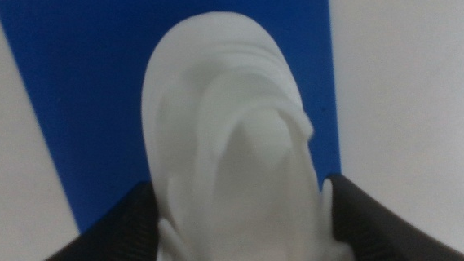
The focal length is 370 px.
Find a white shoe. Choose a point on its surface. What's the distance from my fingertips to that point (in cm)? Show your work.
Where the fingertips would meet: pixel (242, 210), depth ≈ 11.9 cm
White shoe: pixel (244, 212), depth ≈ 12.6 cm
Ahead = object depth - fingertip depth = 12.6 - 11.9 = 0.7 cm
Right of the fingertips ≈ 0.1 cm
Down from the fingertips ≈ 0.2 cm
Distance = √(ahead² + right² + down²) = √(0.7² + 0.1² + 0.2²) = 0.7 cm
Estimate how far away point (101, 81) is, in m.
0.13
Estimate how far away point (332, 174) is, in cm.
11.9
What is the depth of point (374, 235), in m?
0.08
